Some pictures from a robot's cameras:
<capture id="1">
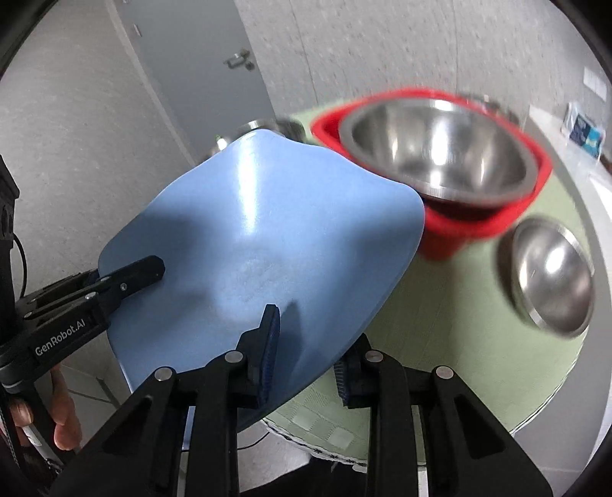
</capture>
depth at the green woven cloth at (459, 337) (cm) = 15.5
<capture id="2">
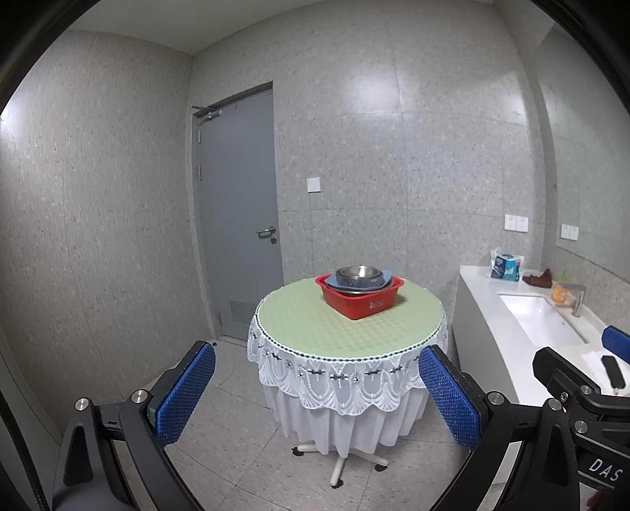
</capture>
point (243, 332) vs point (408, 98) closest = point (408, 98)
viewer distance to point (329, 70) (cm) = 113.1
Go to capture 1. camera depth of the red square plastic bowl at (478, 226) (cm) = 12.1
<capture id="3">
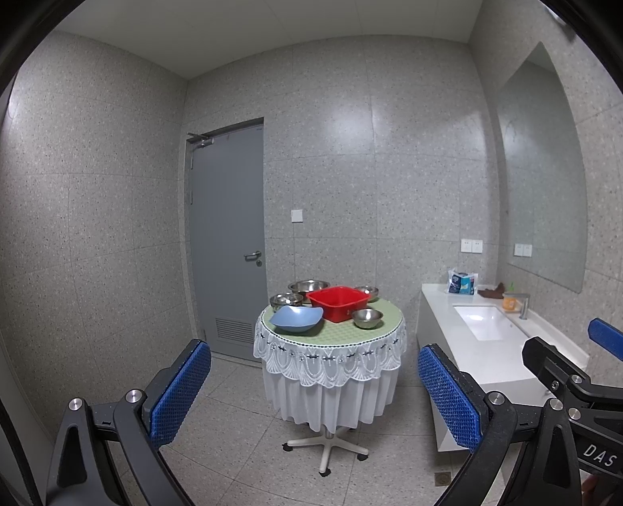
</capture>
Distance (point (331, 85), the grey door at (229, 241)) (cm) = 147.7
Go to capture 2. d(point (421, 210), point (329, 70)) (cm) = 102.3
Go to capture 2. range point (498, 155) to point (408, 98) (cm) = 59.5
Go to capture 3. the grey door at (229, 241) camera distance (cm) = 200.0
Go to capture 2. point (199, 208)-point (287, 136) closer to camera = point (287, 136)
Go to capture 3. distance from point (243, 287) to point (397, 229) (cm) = 126.5
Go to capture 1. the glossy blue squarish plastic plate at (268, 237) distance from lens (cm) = 17.3
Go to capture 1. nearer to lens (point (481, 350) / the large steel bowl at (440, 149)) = point (481, 350)
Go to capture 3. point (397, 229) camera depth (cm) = 167.7
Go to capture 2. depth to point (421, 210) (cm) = 125.2
